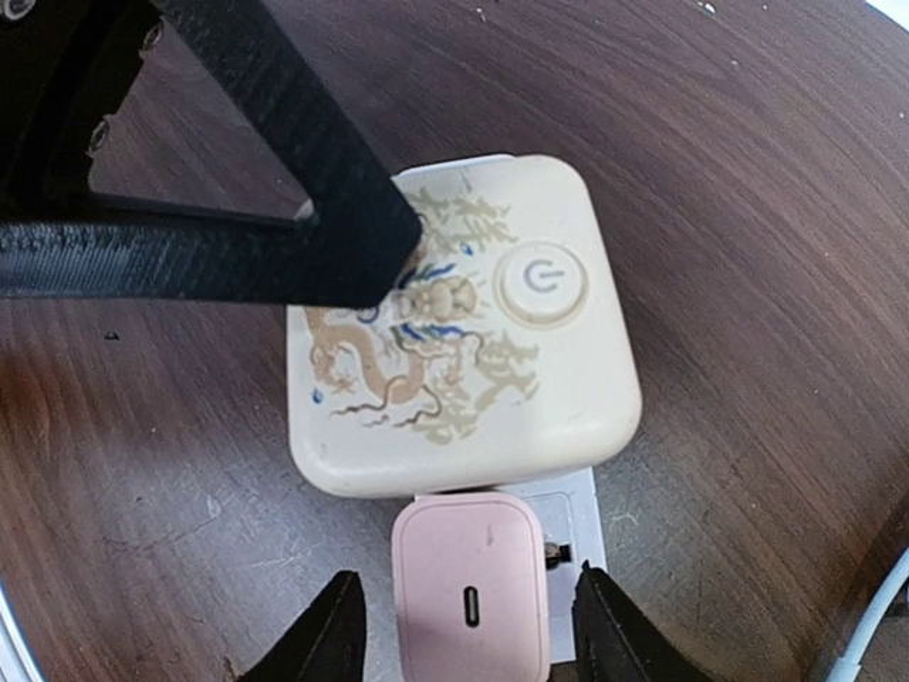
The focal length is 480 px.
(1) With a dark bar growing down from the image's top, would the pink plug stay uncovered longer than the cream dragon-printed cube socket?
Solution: yes
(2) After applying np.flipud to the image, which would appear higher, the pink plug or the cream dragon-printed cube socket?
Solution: the pink plug
